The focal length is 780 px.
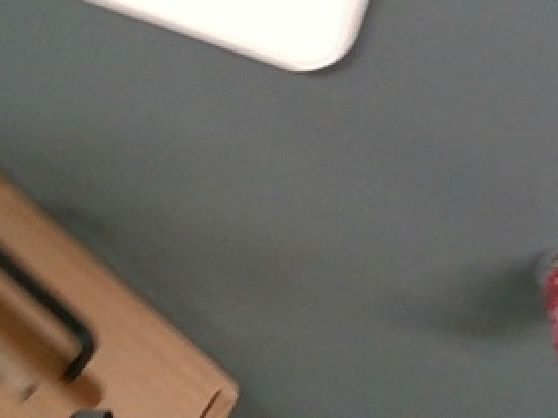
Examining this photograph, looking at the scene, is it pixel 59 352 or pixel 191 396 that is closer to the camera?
pixel 59 352

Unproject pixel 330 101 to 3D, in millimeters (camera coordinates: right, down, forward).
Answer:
(38, -79, 569)

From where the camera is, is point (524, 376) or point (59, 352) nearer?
point (59, 352)

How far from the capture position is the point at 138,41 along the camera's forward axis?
0.58 m

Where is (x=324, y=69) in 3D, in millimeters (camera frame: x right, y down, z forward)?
(34, -102, 564)

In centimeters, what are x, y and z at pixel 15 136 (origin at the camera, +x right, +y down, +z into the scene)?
(-19.8, -5.6, 62.1)

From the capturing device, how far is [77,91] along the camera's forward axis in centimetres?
60.2

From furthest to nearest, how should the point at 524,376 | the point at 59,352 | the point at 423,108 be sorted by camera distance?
the point at 524,376 > the point at 423,108 > the point at 59,352

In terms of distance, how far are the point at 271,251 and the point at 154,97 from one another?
0.14m

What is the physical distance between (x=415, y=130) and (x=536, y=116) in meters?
0.09

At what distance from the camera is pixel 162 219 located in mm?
616

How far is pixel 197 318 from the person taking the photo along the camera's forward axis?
2.073ft

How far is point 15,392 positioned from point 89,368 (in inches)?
2.60

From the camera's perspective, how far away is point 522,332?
585mm

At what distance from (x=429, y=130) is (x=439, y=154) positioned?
20 millimetres

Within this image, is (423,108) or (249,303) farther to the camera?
(249,303)

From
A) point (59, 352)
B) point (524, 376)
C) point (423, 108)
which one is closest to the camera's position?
point (59, 352)

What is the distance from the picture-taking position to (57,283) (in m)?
0.57

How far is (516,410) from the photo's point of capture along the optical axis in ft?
1.97

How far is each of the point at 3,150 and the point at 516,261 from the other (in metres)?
0.40

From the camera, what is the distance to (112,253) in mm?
631

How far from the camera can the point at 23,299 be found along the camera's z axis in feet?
1.75

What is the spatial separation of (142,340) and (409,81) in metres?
0.27
